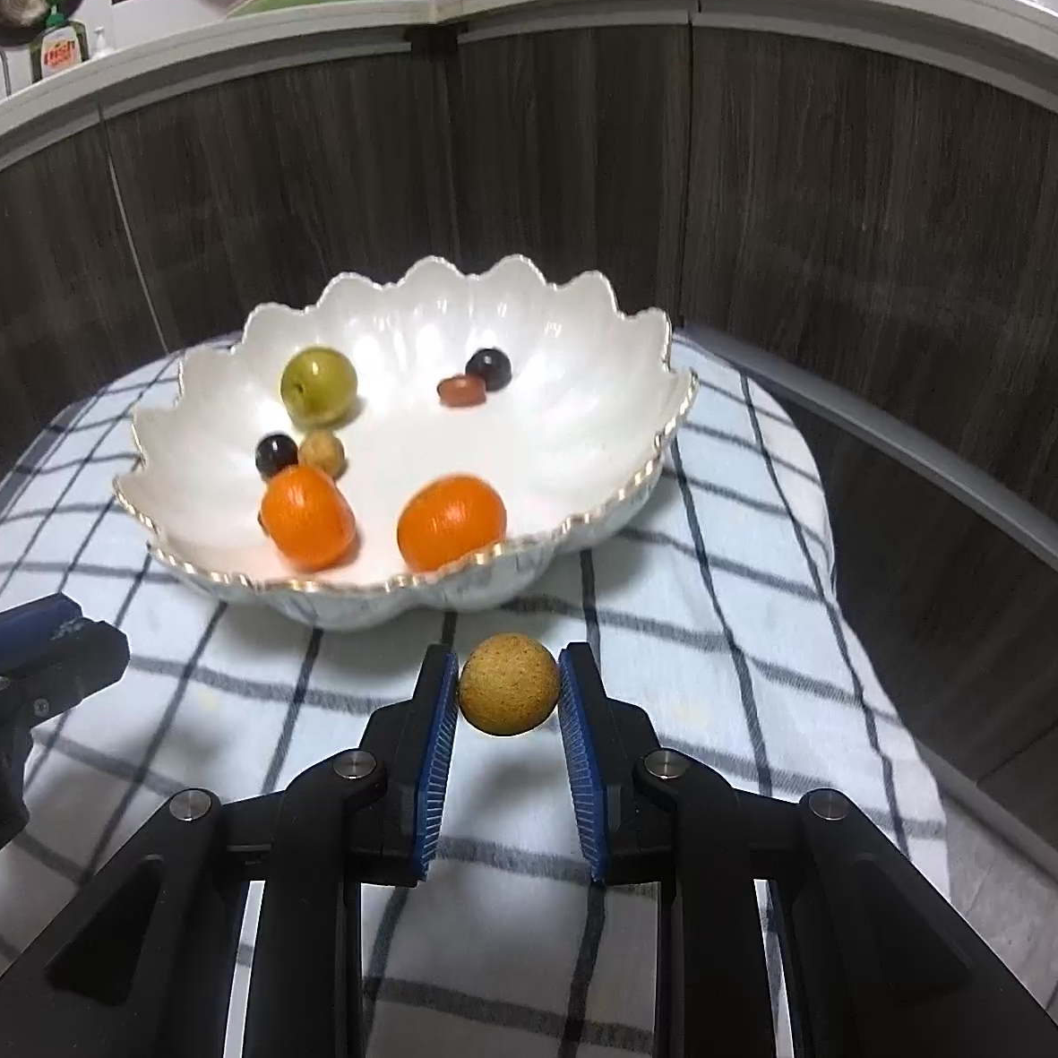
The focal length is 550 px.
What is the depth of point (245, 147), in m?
0.479
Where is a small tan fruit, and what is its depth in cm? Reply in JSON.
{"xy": [511, 675], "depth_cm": 10.8}
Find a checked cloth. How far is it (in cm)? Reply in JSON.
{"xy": [710, 619], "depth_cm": 21.0}
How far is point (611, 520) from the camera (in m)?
0.195
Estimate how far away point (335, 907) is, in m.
0.047
